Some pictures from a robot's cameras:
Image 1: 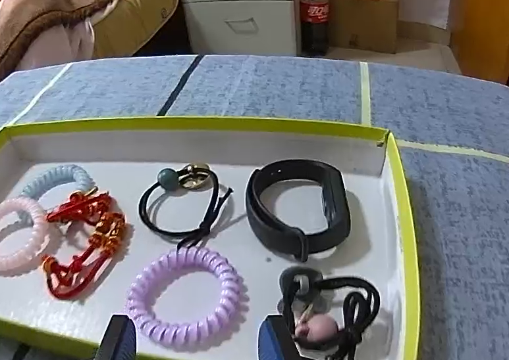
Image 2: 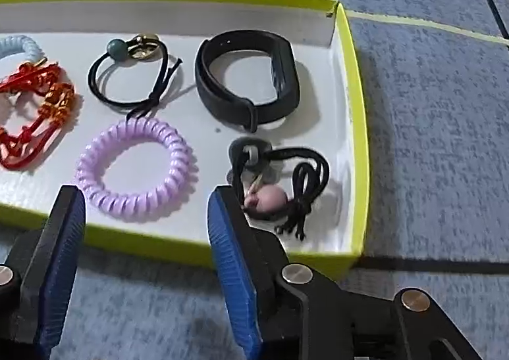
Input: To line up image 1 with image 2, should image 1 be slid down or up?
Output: Up.
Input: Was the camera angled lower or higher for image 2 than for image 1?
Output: Lower.
